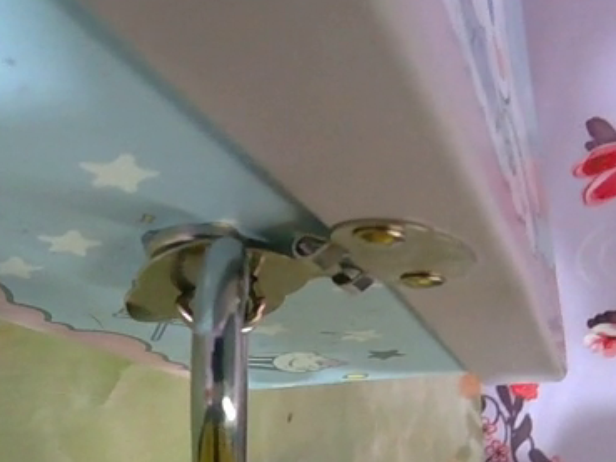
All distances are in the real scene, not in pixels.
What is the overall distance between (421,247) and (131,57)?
0.039 meters

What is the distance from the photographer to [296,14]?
4.3 cm

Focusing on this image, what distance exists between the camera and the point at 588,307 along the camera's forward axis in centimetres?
56.9

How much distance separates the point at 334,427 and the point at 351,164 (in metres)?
0.200

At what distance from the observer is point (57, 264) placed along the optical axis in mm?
81

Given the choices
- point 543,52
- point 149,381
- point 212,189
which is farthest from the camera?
point 543,52

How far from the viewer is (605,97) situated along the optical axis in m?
0.587

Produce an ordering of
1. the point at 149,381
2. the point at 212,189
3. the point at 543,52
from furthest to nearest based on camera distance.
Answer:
the point at 543,52
the point at 149,381
the point at 212,189

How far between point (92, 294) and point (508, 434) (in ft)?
1.811

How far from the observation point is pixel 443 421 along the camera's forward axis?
39.6 centimetres

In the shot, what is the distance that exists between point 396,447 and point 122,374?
20.4 cm

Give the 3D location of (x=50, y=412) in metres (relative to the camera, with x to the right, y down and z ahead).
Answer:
(-0.048, 0.034, 0.115)

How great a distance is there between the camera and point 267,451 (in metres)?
0.191

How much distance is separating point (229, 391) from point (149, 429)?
0.081 meters

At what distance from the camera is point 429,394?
37.3 cm

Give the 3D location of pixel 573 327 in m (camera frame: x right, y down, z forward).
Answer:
(0.218, 0.082, 0.571)

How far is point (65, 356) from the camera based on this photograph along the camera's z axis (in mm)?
121

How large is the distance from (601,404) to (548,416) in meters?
0.041

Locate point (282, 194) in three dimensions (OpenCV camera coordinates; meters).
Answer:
(-0.002, -0.003, 0.063)

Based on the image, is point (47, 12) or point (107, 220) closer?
point (47, 12)

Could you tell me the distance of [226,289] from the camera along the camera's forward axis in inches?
2.66

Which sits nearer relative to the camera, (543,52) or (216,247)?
(216,247)

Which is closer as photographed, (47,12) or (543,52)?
(47,12)
